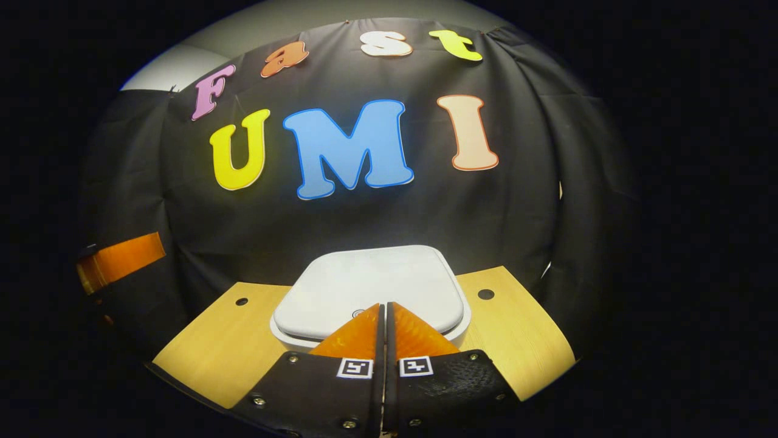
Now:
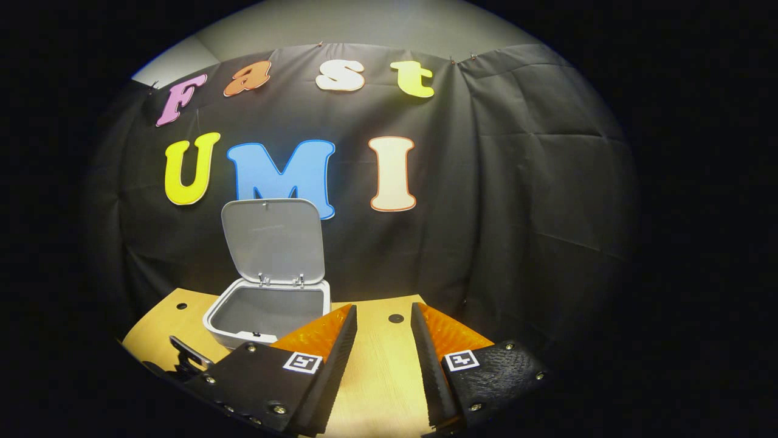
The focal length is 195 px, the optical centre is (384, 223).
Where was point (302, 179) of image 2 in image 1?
[374, 141]
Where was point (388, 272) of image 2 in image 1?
[475, 241]
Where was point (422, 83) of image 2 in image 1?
[466, 48]
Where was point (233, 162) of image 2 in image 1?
[291, 131]
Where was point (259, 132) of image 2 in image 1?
[314, 101]
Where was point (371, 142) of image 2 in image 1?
[439, 101]
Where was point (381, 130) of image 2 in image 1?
[445, 90]
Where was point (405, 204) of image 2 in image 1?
[488, 161]
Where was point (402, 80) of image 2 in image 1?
[447, 46]
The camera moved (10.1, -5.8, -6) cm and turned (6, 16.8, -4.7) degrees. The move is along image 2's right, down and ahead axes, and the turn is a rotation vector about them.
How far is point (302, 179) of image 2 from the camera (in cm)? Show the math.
In image 1: (374, 141)
Lens distortion: too large to triangulate
Depth by eye ≈ 55.7 cm
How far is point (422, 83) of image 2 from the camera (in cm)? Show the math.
In image 1: (466, 48)
Lens distortion: too large to triangulate
Depth by eye ≈ 63.9 cm
